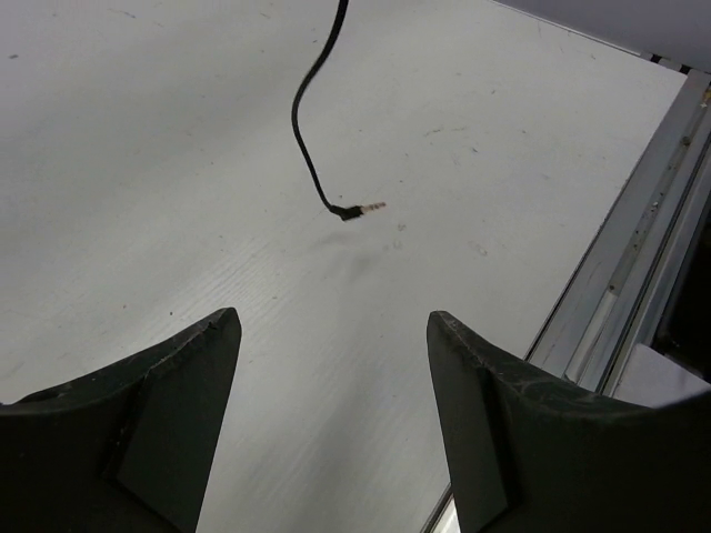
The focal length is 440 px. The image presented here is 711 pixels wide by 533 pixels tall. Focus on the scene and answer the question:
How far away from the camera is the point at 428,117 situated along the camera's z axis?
1.171 ft

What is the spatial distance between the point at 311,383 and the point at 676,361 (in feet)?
0.67

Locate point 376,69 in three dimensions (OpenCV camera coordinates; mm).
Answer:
(26, -182, 392)

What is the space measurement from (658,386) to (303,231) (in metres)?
0.22

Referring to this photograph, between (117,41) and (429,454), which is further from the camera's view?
(117,41)

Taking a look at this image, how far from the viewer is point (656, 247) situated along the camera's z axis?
30.9 cm

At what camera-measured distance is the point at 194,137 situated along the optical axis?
0.33m

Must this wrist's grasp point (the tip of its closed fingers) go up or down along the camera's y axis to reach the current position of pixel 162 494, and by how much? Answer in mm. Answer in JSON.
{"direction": "down", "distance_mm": 32}

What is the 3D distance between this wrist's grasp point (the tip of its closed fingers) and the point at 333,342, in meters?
0.10

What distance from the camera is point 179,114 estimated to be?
346 mm

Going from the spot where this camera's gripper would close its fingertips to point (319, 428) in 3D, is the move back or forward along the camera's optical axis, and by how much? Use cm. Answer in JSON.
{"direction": "forward", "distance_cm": 6.8}

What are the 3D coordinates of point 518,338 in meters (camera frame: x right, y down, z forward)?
(0.098, 0.039, 0.250)

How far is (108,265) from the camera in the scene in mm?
265

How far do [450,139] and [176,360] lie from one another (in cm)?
29.8

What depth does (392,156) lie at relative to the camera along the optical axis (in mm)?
329

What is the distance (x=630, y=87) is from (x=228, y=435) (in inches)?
17.37

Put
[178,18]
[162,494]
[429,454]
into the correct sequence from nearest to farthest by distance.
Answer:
[162,494], [429,454], [178,18]

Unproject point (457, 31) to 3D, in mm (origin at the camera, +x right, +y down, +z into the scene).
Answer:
(110, -240, 434)

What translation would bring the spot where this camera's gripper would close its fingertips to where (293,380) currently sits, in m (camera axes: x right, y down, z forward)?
(-0.023, 0.041, 0.082)

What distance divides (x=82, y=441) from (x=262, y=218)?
23.4 cm

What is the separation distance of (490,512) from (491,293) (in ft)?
0.63

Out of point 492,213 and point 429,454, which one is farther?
point 492,213

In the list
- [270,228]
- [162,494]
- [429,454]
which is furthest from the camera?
[270,228]

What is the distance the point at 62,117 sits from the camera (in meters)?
0.34

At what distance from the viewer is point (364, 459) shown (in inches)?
8.30

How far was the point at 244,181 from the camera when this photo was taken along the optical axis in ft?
1.01

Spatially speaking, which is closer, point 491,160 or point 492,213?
point 492,213
